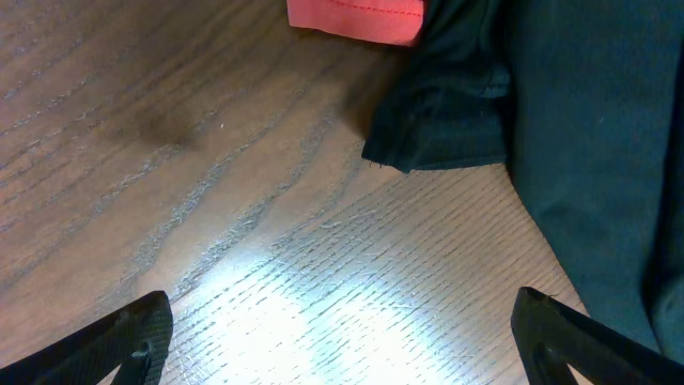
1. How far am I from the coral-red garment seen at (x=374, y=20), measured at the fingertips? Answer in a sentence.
The fingertips are 11.4 cm from the coral-red garment seen at (x=374, y=20).
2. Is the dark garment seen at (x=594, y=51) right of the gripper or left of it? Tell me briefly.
Hmm, right.
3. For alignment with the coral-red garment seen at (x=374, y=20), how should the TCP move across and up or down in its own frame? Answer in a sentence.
The alignment correction needed for the coral-red garment seen at (x=374, y=20) in the tool frame is 1.4 cm to the right and 7.6 cm up.
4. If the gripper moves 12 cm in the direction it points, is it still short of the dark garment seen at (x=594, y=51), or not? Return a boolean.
False
